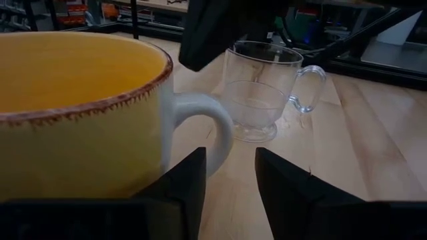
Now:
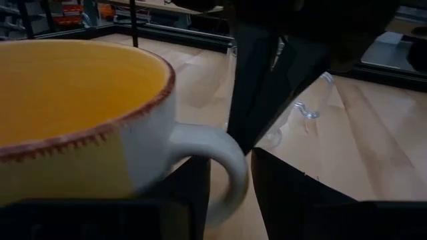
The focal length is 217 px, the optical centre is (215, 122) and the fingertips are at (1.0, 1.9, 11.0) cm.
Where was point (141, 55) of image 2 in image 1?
[139, 45]
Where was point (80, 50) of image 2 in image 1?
[81, 41]
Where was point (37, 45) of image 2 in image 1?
[37, 36]
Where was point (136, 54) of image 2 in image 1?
[134, 44]
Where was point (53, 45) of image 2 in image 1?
[53, 36]
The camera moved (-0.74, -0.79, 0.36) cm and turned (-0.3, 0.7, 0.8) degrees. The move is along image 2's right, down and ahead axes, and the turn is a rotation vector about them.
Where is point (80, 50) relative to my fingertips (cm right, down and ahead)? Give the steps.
Match in image 1: (81, 41)
Lens distortion: small
With the camera's turn undone = (81, 41) rotated by (0.3, -0.7, -0.8) degrees = (76, 41)
Parallax in y = 41 - 50 = -9 px, too small to triangulate
Depth by eye: about 10.7 cm
Right of the camera = (x - centre x) * depth / focal length = (80 - 215) * 10.7 / 217 = -6.7 cm
Down from the camera = (y - centre y) * depth / focal length = (50 - 122) * 10.7 / 217 = -3.6 cm
From the fingertips = (right, down, depth) - fingertips = (-6.7, -3.6, 10.7) - (1.0, 1.9, 11.0) = (-7.7, -5.5, -0.3) cm
Would closing now pinch that exact spot? no
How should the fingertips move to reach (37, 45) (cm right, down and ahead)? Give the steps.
Match in image 1: (37, 36)
Lens distortion: small
With the camera's turn undone = (37, 36) rotated by (0.3, -0.7, -0.8) degrees = (31, 36)
Parallax in y = 36 - 45 = -9 px, too small to triangulate
Depth by eye: about 10.2 cm
Right of the camera: about -8.5 cm
Down from the camera: about -3.7 cm
From the fingertips = (right, down, depth) - fingertips = (-8.5, -3.7, 10.2) - (1.0, 1.9, 11.0) = (-9.5, -5.6, -0.8) cm
Would closing now pinch that exact spot? no
